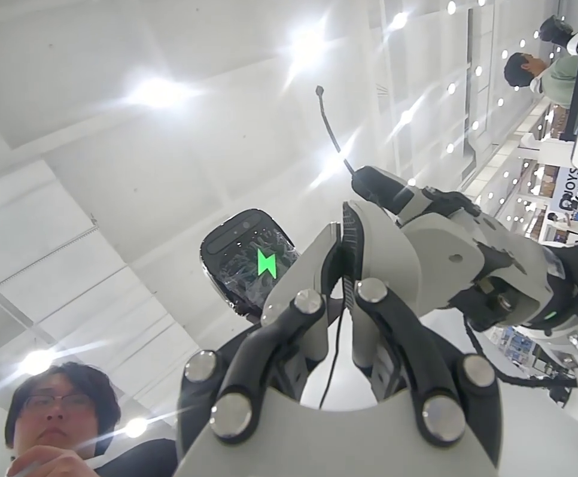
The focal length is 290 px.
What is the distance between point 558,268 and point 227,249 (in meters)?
0.443

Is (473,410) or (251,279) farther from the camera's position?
(251,279)

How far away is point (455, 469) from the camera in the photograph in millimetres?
48

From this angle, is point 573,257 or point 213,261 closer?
point 573,257

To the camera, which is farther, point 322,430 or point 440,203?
point 440,203

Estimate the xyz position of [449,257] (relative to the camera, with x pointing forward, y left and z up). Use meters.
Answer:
(0.137, -0.084, -0.010)

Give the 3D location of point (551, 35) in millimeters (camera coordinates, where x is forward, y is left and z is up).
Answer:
(2002, -2347, 1836)

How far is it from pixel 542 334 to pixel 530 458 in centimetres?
22.0

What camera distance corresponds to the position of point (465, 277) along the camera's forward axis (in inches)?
5.54

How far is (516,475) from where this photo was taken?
0.867 ft

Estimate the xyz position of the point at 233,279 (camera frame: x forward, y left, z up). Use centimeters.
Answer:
(48.9, 8.4, -6.6)

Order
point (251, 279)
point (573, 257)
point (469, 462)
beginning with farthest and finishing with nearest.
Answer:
1. point (251, 279)
2. point (573, 257)
3. point (469, 462)

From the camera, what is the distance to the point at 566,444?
10.77 inches

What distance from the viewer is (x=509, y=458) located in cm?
27.6

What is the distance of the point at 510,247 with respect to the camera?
150 mm

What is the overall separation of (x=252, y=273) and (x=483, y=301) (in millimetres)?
381

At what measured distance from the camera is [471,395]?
0.056 meters

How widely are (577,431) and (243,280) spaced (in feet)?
1.612

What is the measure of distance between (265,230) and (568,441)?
508 millimetres

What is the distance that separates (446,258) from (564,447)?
35.5cm

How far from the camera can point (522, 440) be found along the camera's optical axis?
0.285 m

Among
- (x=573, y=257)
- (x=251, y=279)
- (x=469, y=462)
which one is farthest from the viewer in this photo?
(x=251, y=279)

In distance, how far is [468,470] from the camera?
1.90 inches
